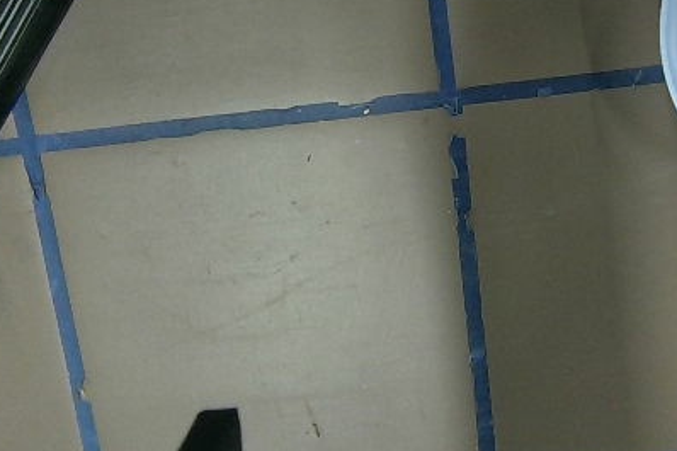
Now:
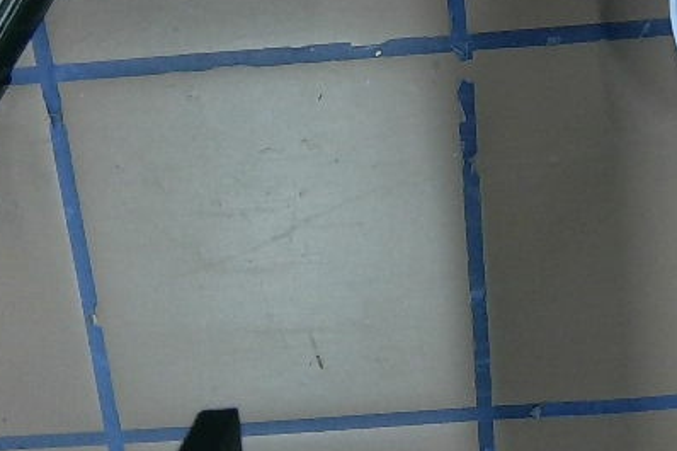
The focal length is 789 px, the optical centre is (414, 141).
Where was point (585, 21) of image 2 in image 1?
[576, 71]
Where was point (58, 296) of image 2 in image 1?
[46, 372]
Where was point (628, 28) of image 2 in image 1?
[619, 76]
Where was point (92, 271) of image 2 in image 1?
[80, 345]
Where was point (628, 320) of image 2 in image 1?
[634, 375]
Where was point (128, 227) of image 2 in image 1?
[116, 298]
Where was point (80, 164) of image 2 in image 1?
[65, 235]
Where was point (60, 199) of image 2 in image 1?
[45, 272]
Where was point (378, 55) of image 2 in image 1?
[366, 113]
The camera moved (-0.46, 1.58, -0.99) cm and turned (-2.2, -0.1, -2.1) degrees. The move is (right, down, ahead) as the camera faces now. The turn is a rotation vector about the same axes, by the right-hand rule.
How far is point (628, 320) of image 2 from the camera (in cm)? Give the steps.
Match in image 1: (634, 375)
Lens distortion: small
Corrected for the turn = (634, 375) rotated by (2.2, 0.1, 2.1) degrees = (625, 350)
Shift in y = 350 − 320 = 30 px
Pixels from centre = 350 − 141 = 209 px
Depth = (focal length × move down − pixels from centre × move ahead) ÷ shift = (789 × 1.58 − 209 × (-0.99)) ÷ 30 = (1246.62 − (-206.91)) ÷ 30 = 1453.53 ÷ 30 = 48.5 cm
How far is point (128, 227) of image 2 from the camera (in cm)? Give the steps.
Match in image 1: (116, 298)
Lens distortion: small
Corrected for the turn = (116, 298) rotated by (2.2, 0.1, 2.1) degrees = (115, 256)
Shift in y = 256 − 227 = 29 px
Pixels from centre = 256 − 141 = 115 px
Depth = (focal length × move down − pixels from centre × move ahead) ÷ shift = (789 × 1.58 − 115 × (-0.99)) ÷ 29 = (1246.62 − (-113.85)) ÷ 29 = 1360.47 ÷ 29 = 46.9 cm
